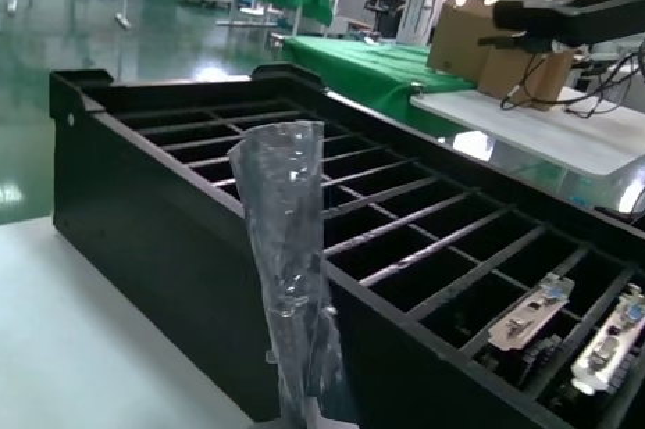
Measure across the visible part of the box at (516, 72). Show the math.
True size ≈ 26.1 cm
Edge pixels: (484, 66), (565, 82)
Size in pixels = √((565 - 484)² + (82 - 66)²) = 83 px
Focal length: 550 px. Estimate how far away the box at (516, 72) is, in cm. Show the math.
Distance from the camera = focal length · true size / size in pixels = 550 · 26.1 / 83 = 173.0 cm
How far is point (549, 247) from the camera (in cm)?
50.0
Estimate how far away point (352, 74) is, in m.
1.71
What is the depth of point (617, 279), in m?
0.45
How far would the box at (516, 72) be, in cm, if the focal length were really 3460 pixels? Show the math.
Distance from the camera = focal length · true size / size in pixels = 3460 · 26.1 / 83 = 1088.0 cm
